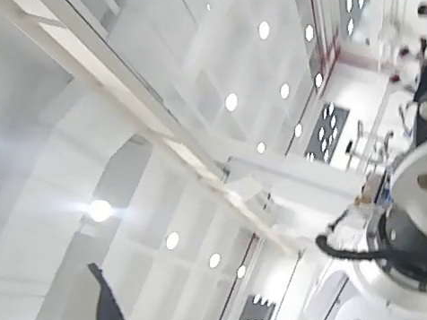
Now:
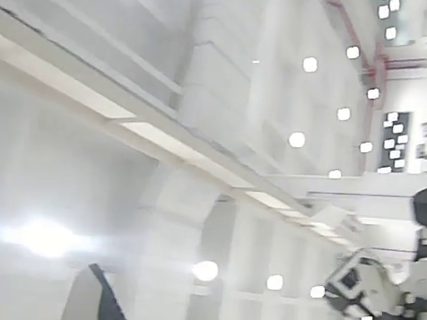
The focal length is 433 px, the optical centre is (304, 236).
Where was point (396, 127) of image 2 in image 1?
[332, 120]
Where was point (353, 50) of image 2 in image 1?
[310, 31]
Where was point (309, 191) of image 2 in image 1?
[230, 157]
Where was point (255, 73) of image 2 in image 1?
[205, 20]
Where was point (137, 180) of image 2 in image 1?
[43, 92]
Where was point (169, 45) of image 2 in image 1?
out of view
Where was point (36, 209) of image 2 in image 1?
out of view
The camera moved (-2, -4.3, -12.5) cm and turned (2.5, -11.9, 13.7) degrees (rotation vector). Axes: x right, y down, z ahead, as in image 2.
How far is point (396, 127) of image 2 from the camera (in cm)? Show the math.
Same point in image 1: (332, 120)
Lens distortion: small
Corrected for the turn = (332, 120) rotated by (-2.5, 11.9, -13.7) degrees = (396, 123)
Shift in y = 123 - 127 = -4 px, too small to triangulate
Depth by eye ≈ 738.4 cm
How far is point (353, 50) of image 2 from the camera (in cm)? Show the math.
Same point in image 1: (310, 31)
Lens distortion: small
Corrected for the turn = (310, 31) rotated by (-2.5, 11.9, -13.7) degrees = (353, 45)
Shift in y = 45 - 50 = -5 px, too small to triangulate
Depth by eye ≈ 790.1 cm
